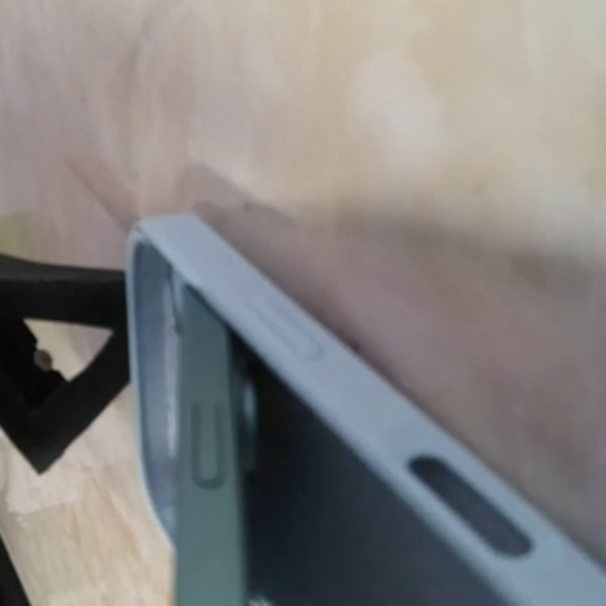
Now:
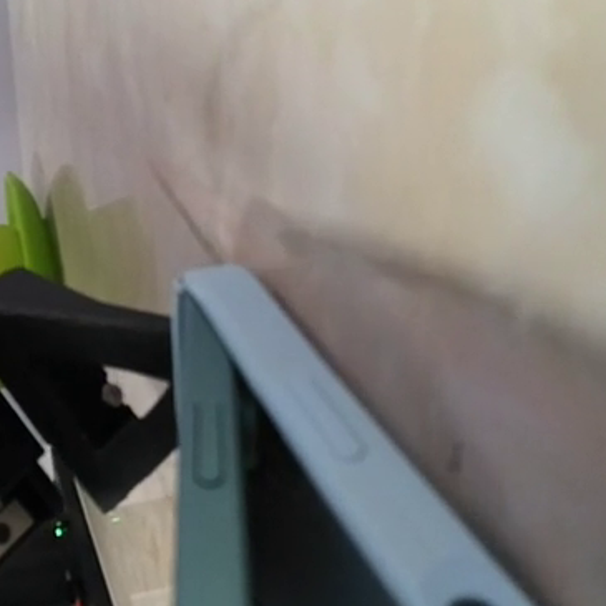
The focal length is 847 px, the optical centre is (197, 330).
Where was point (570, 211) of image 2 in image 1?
[431, 148]
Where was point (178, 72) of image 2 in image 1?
[95, 75]
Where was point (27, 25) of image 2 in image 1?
out of view
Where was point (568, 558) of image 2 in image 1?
[449, 410]
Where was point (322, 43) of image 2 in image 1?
[233, 42]
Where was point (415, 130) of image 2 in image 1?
[313, 103]
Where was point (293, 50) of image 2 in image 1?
[207, 49]
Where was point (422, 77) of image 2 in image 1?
[317, 61]
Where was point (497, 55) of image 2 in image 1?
[374, 41]
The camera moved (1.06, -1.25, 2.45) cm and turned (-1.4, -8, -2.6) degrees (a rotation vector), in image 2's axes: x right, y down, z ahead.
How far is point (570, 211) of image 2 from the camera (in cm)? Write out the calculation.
Same point in image 1: (431, 148)
Lens distortion: too large to triangulate
Estimated depth ≈ 7.0 cm
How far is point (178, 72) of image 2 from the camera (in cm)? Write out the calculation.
Same point in image 1: (95, 75)
Lens distortion: too large to triangulate
Estimated depth ≈ 18.2 cm
